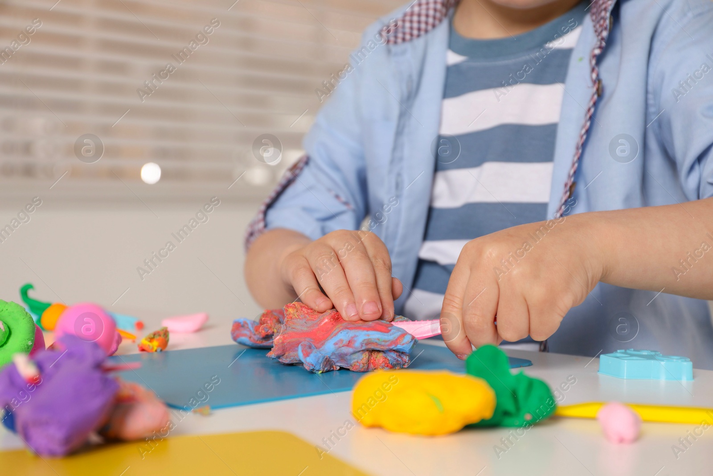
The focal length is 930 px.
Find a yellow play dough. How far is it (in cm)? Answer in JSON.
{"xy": [421, 402], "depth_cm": 40.7}
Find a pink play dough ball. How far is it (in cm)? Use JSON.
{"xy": [89, 326], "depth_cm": 54.0}
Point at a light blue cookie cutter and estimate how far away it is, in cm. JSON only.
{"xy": [646, 365], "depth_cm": 52.0}
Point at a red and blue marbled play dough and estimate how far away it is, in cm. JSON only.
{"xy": [326, 340], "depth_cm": 52.1}
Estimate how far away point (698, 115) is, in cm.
63.0
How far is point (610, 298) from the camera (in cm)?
69.3
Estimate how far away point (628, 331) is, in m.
0.692
